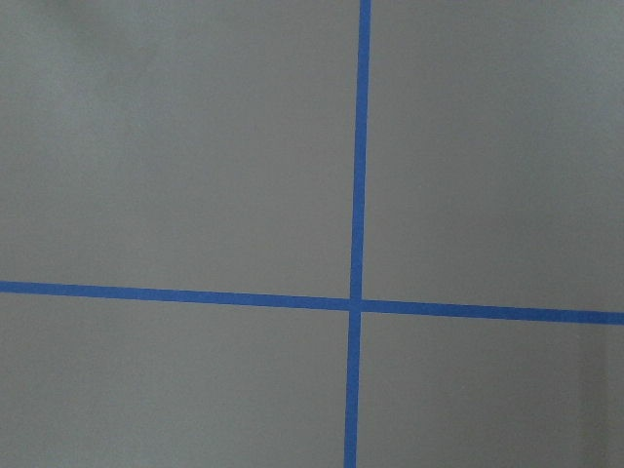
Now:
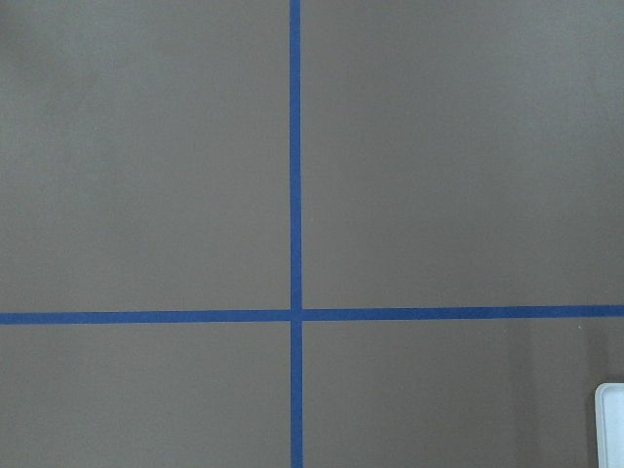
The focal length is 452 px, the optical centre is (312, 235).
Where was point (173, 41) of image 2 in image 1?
[238, 12]
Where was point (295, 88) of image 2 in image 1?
[365, 66]
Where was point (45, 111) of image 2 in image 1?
[106, 81]
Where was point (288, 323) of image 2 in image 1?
[346, 312]
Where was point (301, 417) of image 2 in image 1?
[356, 411]
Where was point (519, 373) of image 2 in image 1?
[590, 382]
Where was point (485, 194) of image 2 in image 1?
[565, 188]
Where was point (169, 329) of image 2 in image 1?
[224, 311]
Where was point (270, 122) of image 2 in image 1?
[337, 101]
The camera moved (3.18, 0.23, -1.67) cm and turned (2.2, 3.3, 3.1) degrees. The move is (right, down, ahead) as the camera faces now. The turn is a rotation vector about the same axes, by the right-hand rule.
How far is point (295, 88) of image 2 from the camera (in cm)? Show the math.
In image 1: (365, 66)
Lens distortion: small
Without the rotation = (365, 66) rotated by (-2.2, -3.3, -3.1) degrees = (330, 84)
Shift in x = 330 − 295 = 35 px
Pixels from centre = 330 − 312 = 18 px
Depth = (focal length × move right − pixels from centre × move ahead) / shift = (452 × 3.18 − 18 × (-1.67)) / 35 = (1437.36 − (-30.06)) / 35 = 1467.42 / 35 = 41.9 cm
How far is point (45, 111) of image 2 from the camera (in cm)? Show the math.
In image 1: (106, 81)
Lens distortion: small
Without the rotation = (106, 81) rotated by (-2.2, -3.3, -3.1) degrees = (69, 108)
Shift in x = 69 − 45 = 24 px
Pixels from centre = 69 − 312 = -243 px
Depth = (focal length × move right − pixels from centre × move ahead) / shift = (452 × 3.18 − (-243) × (-1.67)) / 24 = (1437.36 − 405.81) / 24 = 1031.55 / 24 = 43.0 cm
